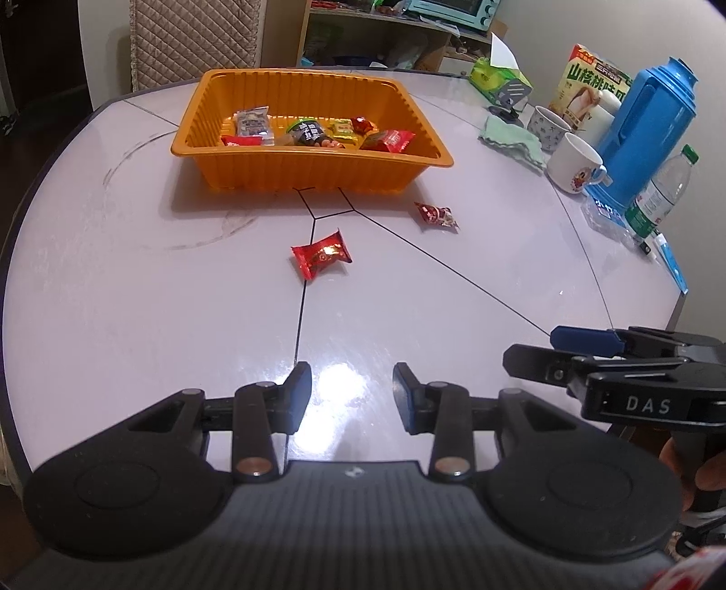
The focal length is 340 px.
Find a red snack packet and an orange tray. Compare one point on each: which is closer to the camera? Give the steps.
Red snack packet: at (313, 257), depth ≈ 28.5 cm
Orange tray: at (293, 95), depth ≈ 40.8 cm
Depths: 28.5 < 40.8
Closer to the camera: red snack packet
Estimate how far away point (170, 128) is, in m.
0.376
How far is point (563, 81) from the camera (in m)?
0.557
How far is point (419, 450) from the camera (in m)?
0.227
